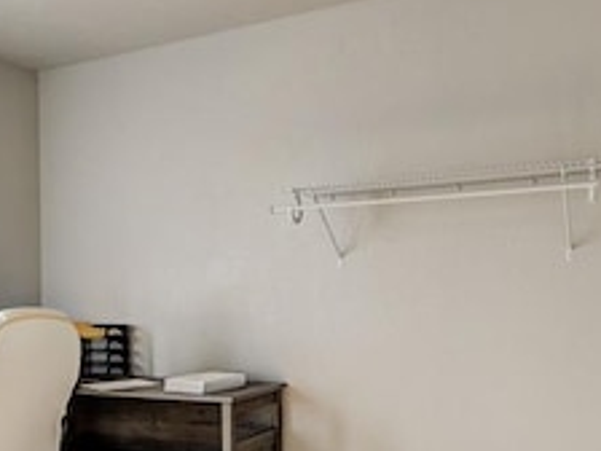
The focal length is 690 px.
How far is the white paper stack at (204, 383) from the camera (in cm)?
301.4
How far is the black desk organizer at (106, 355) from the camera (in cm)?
359.0
